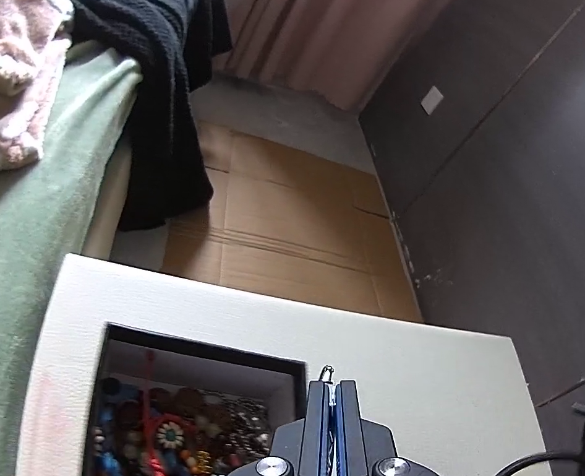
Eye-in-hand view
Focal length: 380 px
How far does pixel (15, 383) sit from pixel (227, 254)?
A: 27.0 inches B: 55.5 inches
Answer:
A: 27.0 inches
What is the Euclidean distance between pixel (134, 156) and pixel (418, 173)?
A: 19.5 inches B: 11.2 inches C: 6.4 inches D: 33.9 inches
Answer:
D: 33.9 inches
what is distance of pixel (418, 173) to the camera
A: 45.0 inches B: 74.7 inches
Answer:
A: 45.0 inches
Less than 60 inches between the lens and pixel (227, 254)?
A: No B: Yes
Answer:
B: Yes
distance from pixel (338, 273) to pixel (156, 80)?
A: 16.1 inches B: 10.3 inches C: 25.1 inches
Answer:
C: 25.1 inches
How far is pixel (15, 383) from me, looking through this camera?
A: 1.6 inches B: 3.3 inches C: 6.6 inches
Answer:
C: 6.6 inches
At what distance from the camera does pixel (325, 455) appear?
A: 12.2 inches B: 7.8 inches C: 5.0 inches D: 3.2 inches
Answer:
D: 3.2 inches
